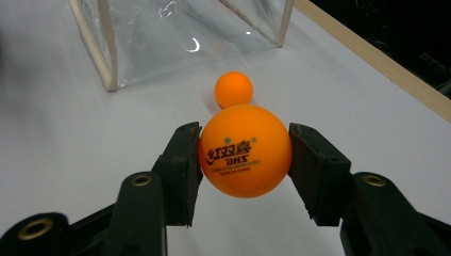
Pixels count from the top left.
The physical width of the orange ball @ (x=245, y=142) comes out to 31 millimeters.
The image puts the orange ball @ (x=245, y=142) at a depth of 71 millimeters.
